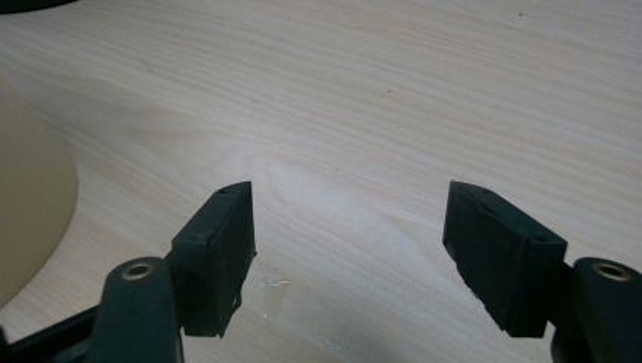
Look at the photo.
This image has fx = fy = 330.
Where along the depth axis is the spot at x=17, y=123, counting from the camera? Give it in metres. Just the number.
0.148
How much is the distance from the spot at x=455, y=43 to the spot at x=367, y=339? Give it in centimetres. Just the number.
23.5
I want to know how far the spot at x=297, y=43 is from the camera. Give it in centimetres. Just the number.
25.8
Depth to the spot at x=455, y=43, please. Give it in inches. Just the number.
10.3
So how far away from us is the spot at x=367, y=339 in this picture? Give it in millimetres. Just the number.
137
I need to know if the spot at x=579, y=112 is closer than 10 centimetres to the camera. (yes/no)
no
